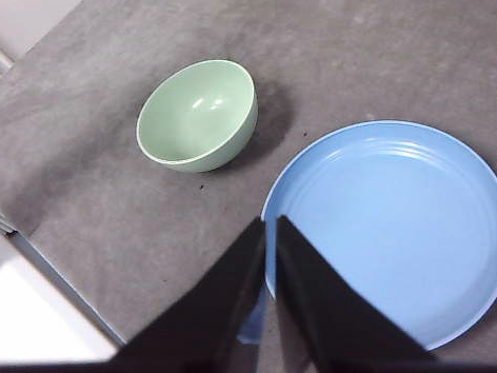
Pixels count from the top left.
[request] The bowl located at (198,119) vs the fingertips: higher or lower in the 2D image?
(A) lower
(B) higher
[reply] B
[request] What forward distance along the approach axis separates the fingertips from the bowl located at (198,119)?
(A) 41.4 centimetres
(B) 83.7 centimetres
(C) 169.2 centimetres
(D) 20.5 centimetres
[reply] A
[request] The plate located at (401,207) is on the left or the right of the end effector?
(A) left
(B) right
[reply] B
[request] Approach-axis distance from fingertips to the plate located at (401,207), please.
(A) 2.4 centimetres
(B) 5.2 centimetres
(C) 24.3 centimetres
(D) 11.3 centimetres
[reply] C
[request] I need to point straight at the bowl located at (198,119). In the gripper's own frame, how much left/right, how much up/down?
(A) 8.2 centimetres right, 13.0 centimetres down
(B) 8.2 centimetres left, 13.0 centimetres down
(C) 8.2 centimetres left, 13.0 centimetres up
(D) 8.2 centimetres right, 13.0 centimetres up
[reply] B
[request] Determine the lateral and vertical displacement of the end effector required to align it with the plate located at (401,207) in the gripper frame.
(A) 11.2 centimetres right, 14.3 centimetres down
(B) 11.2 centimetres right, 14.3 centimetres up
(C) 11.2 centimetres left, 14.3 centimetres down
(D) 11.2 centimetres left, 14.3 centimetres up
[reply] A
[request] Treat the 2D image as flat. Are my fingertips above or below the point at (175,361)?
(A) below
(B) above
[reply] B
